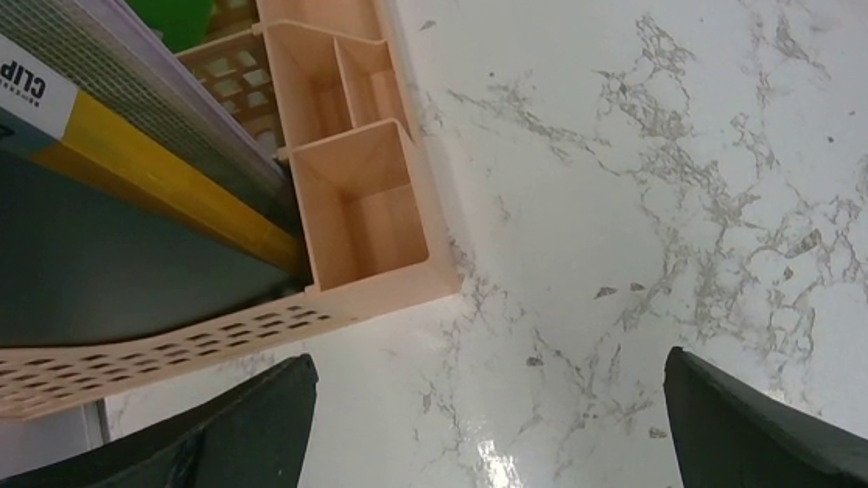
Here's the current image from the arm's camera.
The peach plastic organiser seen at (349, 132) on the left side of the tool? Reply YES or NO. YES
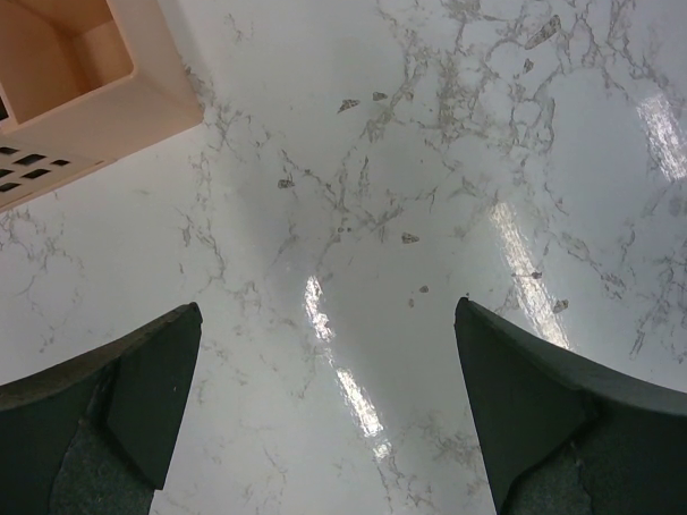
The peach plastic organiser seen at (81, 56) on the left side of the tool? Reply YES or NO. YES
